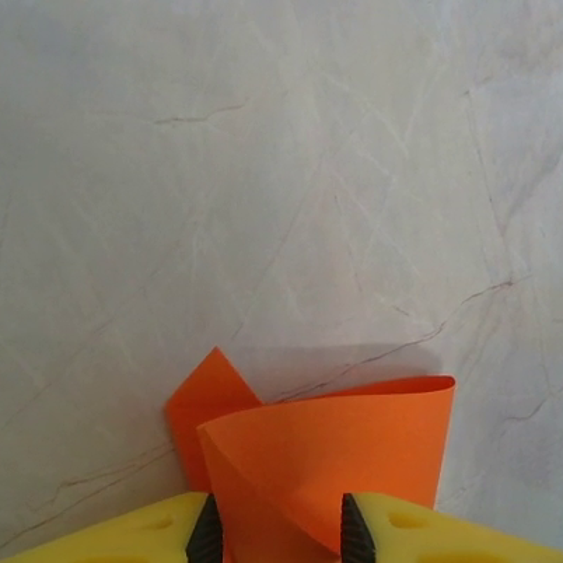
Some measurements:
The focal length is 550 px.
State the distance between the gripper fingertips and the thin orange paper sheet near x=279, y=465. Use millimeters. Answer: The gap is 14 millimetres.
